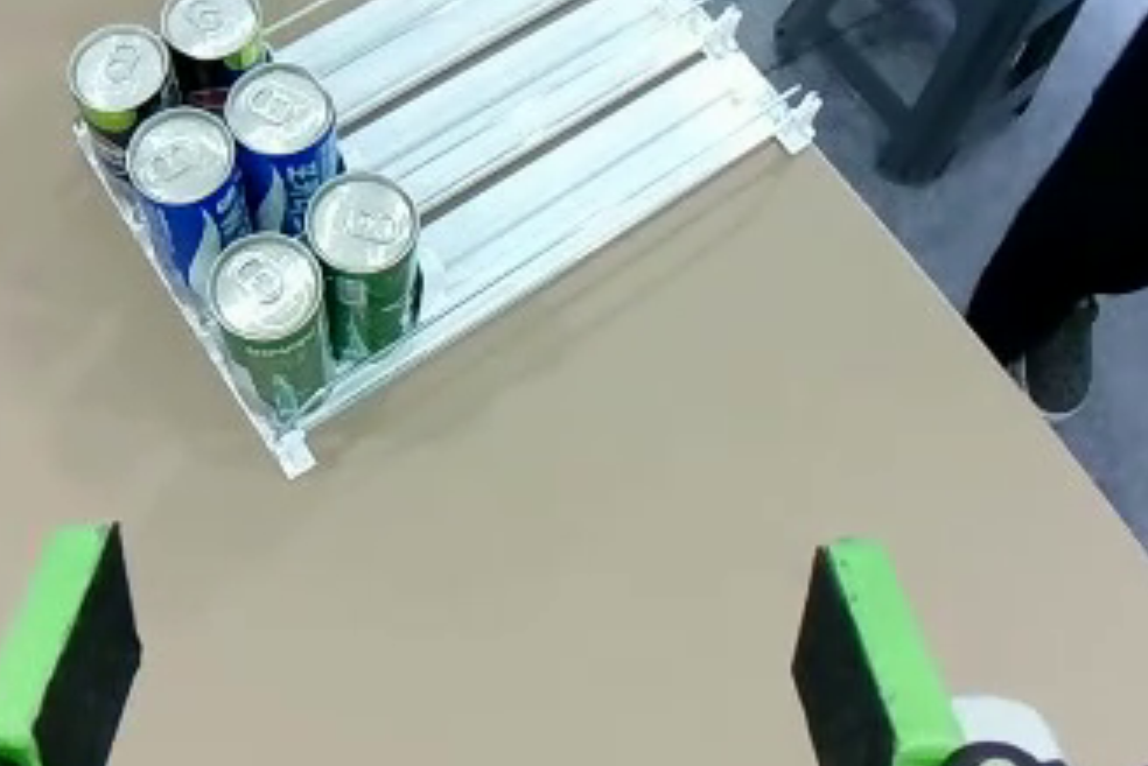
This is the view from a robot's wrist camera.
1. Which half of the frame is the worse place to drop a tool that must not touch the darker can at pixel <211, 22>, right or left?
[A] left
[B] right
A
2. From which side should air be blown at the darker can at pixel <211, 22> to move it toward the photo's middle, left or right?
[A] right
[B] left
B
3. Stitching this image onto the left end of a panorama, would the green can at pixel <264, 288> sit nearer the stitch line than the far edge?
[A] no
[B] yes
A
4. Is the green can at pixel <264, 288> closer to the image's left edge than to its right edge?
[A] yes
[B] no
A
